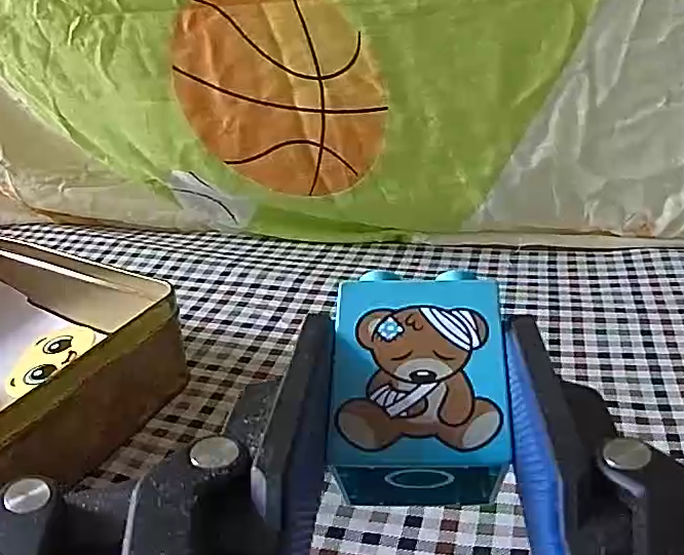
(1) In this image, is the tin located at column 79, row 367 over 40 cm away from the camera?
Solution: no
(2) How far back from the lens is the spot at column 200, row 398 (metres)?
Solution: 0.312 m
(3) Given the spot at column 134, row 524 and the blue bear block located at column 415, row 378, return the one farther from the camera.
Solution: the blue bear block located at column 415, row 378
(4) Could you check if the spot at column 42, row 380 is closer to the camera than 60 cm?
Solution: yes
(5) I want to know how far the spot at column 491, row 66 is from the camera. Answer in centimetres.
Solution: 38.6 cm
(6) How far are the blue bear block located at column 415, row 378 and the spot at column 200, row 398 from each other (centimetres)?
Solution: 22.4 cm
